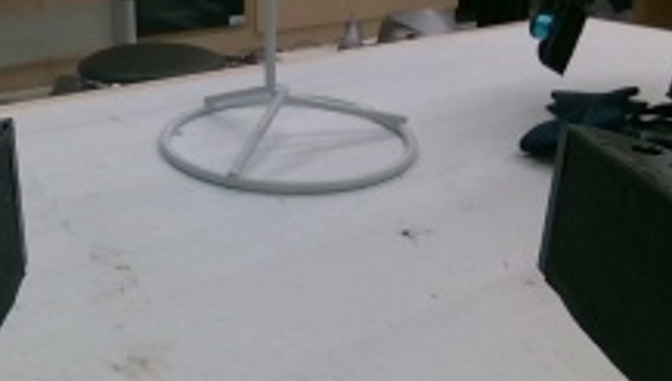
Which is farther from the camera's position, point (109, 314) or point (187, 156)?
point (187, 156)

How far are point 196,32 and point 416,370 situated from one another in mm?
2816

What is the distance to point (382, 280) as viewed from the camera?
0.25 metres

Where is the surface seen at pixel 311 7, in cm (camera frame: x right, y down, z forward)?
(-11.7, -85.7, 312.6)

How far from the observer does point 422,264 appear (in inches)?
10.50

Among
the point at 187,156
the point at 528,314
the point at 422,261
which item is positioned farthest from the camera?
the point at 187,156

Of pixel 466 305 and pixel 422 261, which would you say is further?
pixel 422 261

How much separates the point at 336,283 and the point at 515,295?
0.06 meters

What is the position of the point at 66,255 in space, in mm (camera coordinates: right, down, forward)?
(-105, 26, 252)

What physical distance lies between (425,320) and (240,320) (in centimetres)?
6.1

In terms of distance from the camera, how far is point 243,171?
334mm

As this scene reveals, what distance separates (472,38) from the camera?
618 mm

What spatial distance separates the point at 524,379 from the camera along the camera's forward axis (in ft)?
0.70

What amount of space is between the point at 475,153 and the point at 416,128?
45mm

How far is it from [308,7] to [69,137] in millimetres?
2877

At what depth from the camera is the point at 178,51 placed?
4.661 feet

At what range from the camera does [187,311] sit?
0.745 feet

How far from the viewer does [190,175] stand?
0.33 metres

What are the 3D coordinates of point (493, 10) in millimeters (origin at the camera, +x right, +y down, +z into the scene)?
(377, -438, 1686)

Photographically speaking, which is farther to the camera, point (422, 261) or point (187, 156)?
point (187, 156)

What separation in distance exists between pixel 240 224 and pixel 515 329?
113 mm

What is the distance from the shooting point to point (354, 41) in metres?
2.81

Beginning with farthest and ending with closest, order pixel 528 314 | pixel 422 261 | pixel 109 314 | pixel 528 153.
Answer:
pixel 528 153
pixel 422 261
pixel 528 314
pixel 109 314
